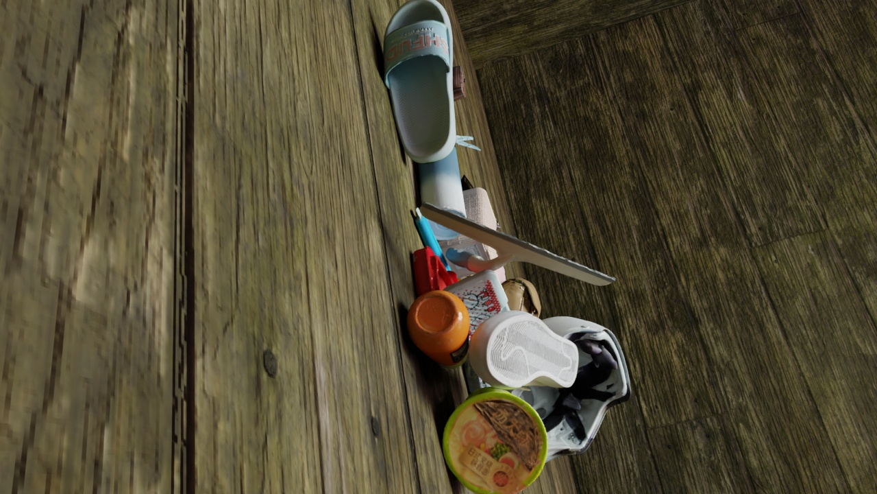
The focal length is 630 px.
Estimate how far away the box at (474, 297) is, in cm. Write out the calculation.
Opposite edges: (430, 247), (430, 357)
Physical size across the view ≈ 14.3 cm
Size in pixels = 357 - 247 = 110 px
Depth = focal length × physical size / size in pixels = 630 × 14.3 / 110 = 81.9 cm
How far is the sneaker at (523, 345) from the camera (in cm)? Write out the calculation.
Opposite edges: (468, 349), (578, 349)
Physical size across the view ≈ 13.2 cm
Size in pixels = 578 - 468 = 110 px
Depth = focal length × physical size / size in pixels = 630 × 13.2 / 110 = 75.6 cm
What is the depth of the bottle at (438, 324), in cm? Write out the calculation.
Opposite edges: (442, 290), (442, 366)
Physical size across the view ≈ 8.5 cm
Size in pixels = 366 - 290 = 76 px
Depth = focal length × physical size / size in pixels = 630 × 8.5 / 76 = 70.5 cm
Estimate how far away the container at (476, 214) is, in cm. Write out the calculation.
Opposite edges: (484, 189), (499, 280)
Physical size across the view ≈ 14.3 cm
Size in pixels = √((499 - 484)² + (280 - 189)²) = 92 px
Depth = focal length × physical size / size in pixels = 630 × 14.3 / 92 = 97.9 cm
